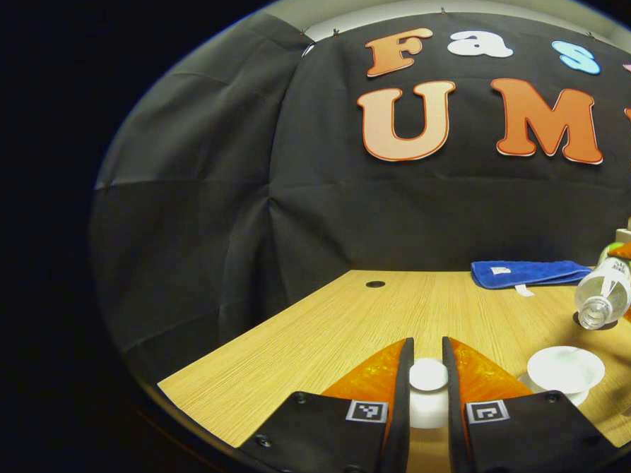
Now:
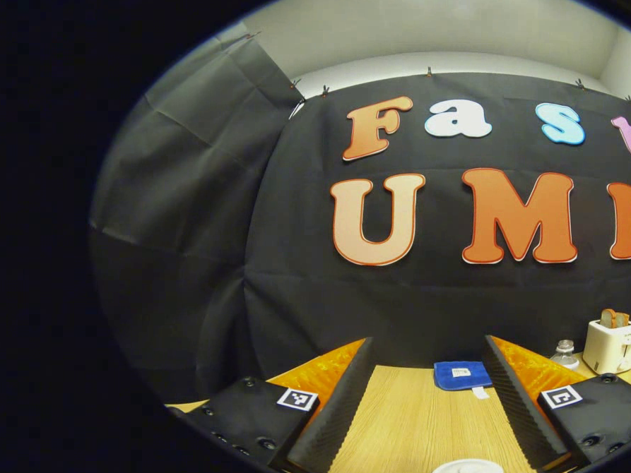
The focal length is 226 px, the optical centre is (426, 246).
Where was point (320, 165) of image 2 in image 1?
[342, 85]
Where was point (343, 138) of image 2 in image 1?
[365, 61]
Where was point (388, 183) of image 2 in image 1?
[418, 89]
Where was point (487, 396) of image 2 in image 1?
[532, 293]
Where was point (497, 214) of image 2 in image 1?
[526, 115]
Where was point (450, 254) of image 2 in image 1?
[484, 146]
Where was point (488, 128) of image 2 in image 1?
[509, 51]
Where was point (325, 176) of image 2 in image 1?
[349, 93]
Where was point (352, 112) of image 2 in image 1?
[370, 42]
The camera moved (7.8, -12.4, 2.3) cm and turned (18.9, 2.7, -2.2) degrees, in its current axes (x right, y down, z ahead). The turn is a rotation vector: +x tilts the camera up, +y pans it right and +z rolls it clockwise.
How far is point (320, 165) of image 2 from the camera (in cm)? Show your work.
Same point in image 1: (342, 85)
Lens distortion: too large to triangulate
Depth by eye ≈ 70.7 cm
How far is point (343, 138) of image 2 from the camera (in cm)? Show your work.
Same point in image 1: (365, 61)
Lens distortion: too large to triangulate
Depth by eye ≈ 71.9 cm
